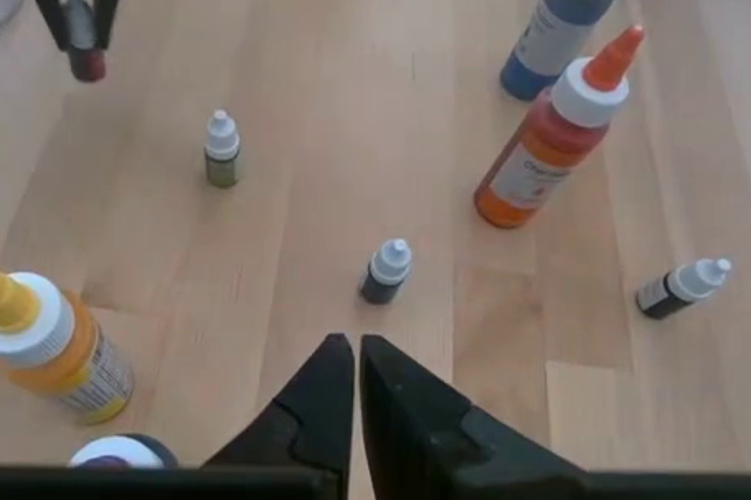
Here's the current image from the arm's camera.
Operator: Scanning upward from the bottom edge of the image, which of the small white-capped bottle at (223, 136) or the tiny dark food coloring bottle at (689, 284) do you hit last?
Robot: The small white-capped bottle.
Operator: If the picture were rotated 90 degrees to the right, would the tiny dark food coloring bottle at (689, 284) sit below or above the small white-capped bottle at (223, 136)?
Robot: Below.
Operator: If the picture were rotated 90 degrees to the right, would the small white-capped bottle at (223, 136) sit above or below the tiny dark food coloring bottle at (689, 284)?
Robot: Above.
